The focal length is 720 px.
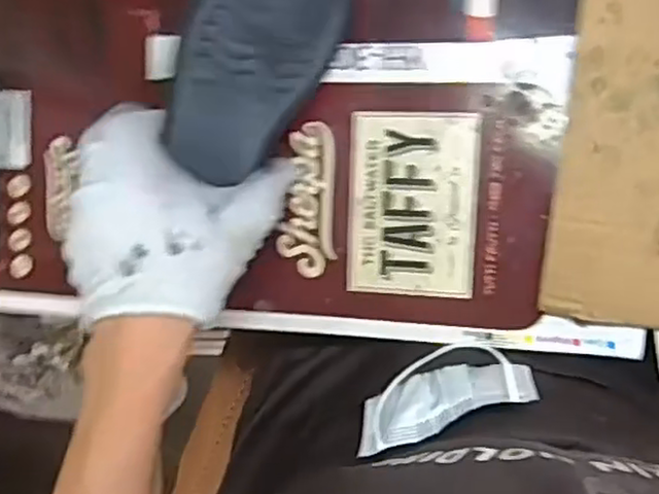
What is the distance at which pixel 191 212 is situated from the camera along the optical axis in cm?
37.4

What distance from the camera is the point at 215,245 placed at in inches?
14.78

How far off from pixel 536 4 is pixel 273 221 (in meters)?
0.186

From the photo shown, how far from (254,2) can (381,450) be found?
24.8 cm

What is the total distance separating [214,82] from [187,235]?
0.312ft

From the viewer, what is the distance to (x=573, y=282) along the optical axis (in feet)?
1.233

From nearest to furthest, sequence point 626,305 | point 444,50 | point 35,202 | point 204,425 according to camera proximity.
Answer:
point 626,305
point 444,50
point 35,202
point 204,425

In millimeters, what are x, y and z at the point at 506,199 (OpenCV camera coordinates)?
(101, -26, 397)

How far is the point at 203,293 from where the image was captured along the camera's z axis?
0.372 m

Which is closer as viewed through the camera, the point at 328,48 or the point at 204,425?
the point at 328,48

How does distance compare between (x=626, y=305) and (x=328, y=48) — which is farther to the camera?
(x=328, y=48)

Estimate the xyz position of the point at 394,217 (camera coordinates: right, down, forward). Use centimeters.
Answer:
(4.0, -1.6, 42.1)

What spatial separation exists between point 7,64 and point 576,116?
1.134 feet

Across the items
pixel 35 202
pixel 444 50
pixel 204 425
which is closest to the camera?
pixel 444 50

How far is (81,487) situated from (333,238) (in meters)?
0.188

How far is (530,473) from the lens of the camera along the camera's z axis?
9.17 inches

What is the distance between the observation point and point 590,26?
1.207 feet

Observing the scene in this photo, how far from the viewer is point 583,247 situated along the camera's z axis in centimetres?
37.2

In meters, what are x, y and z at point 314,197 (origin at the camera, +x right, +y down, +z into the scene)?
(-0.006, -0.028, 0.435)

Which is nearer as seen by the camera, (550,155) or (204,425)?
(550,155)

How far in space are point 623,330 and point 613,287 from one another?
2.7 cm

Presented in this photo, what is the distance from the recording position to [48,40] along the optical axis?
0.471m

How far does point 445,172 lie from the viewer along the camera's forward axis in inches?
16.02
